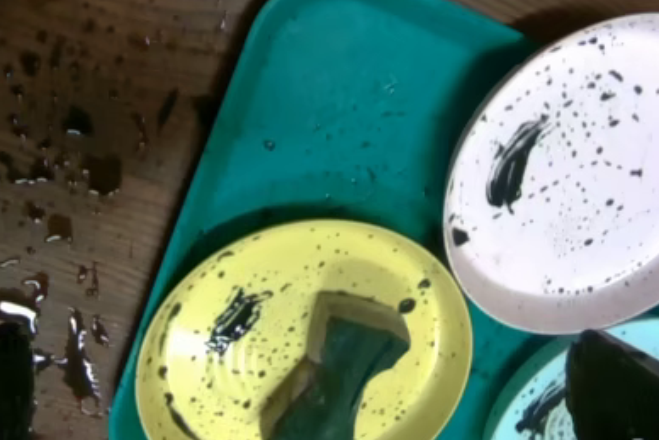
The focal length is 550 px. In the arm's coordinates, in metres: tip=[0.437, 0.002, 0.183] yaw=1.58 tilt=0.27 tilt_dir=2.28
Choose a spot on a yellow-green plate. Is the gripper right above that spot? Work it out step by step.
Yellow-green plate: at (206, 388)
Spot straight below the gripper: (220, 128)
Gap right in the image ≈ -0.012 m
Gap up in the image ≈ -0.152 m
Image right, in the arm's axes = (cos(yaw), sin(yaw)) = (cos(1.58), sin(1.58)) = (-0.009, 1.000)
Image up, in the arm's axes = (-sin(yaw), cos(yaw)) = (-1.000, -0.009)
Move = gap right × image right + gap up × image up = -0.012 × (-0.009, 1.000) + (-0.152) × (-1.000, -0.009) = (0.152, -0.011) m
Target = tip + move = (0.437, 0.002) + (0.152, -0.011) = (0.589, -0.009) m
Distance to move = √(0.152² + (-0.011)²) = 0.152 m
Lined up (within 0.02 m)? 0.152 ≥ 0.02, so no
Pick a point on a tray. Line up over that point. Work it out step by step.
Tray: at (372, 63)
Spot straight below the gripper: (220, 128)
Gap right in the image ≈ 0.076 m
Gap up in the image ≈ 0.028 m
Image right, in the arm's axes = (cos(yaw), sin(yaw)) = (cos(1.58), sin(1.58)) = (-0.009, 1.000)
Image up, in the arm's axes = (-sin(yaw), cos(yaw)) = (-1.000, -0.009)
Move = gap right × image right + gap up × image up = 0.076 × (-0.009, 1.000) + 0.028 × (-1.000, -0.009) = (-0.029, 0.076) m
Target = tip + move = (0.437, 0.002) + (-0.029, 0.076) = (0.408, 0.078) m
Distance to move = √((-0.029)² + 0.076²) = 0.081 m
Lined up before the move (within 0.02 m)? 0.081 ≥ 0.02, so no
